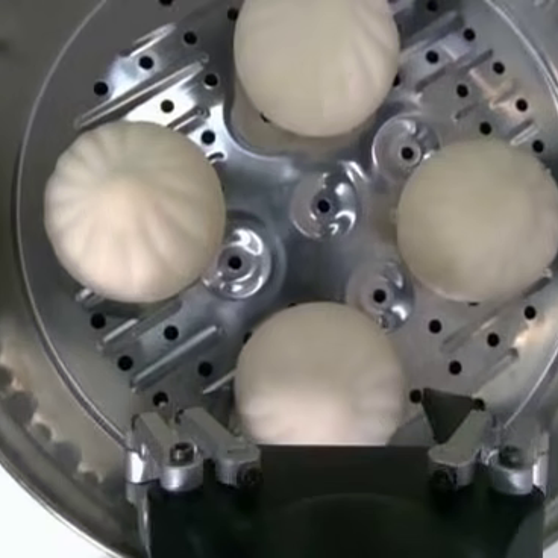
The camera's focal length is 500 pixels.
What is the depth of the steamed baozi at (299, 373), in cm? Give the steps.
True size ≈ 7.8 cm
Opposite edges: (238, 373), (404, 373)
Size in pixels = 404 − 238 = 166 px
Depth = focal length × true size / size in pixels = 500 × 7.8 / 166 = 23.5 cm
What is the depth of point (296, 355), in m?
0.20
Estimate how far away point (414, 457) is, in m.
0.16
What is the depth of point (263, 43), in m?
0.21
